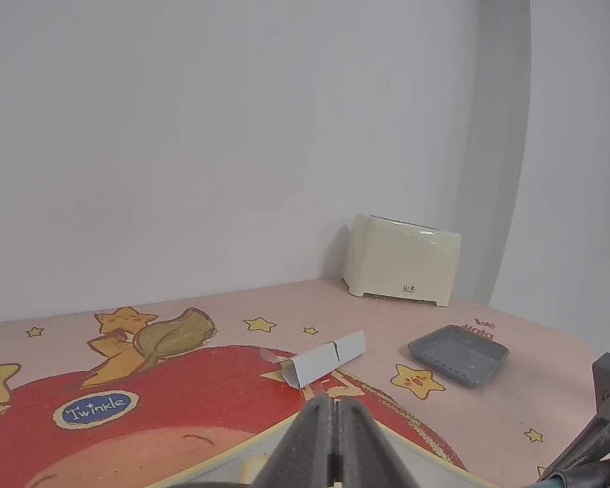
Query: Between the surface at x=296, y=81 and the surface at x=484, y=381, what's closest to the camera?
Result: the surface at x=484, y=381
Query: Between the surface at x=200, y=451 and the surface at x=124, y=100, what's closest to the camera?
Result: the surface at x=200, y=451
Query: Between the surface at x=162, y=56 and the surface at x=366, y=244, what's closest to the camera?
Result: the surface at x=162, y=56
